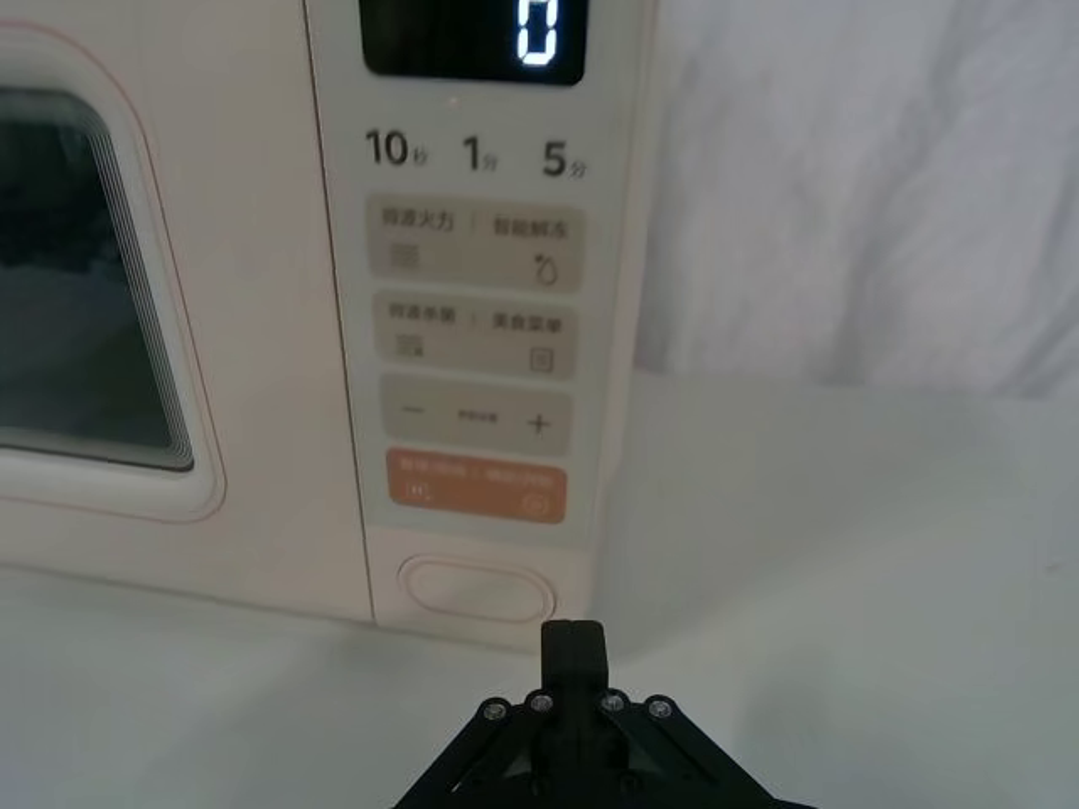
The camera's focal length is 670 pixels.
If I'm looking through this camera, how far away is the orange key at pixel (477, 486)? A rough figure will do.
22 cm
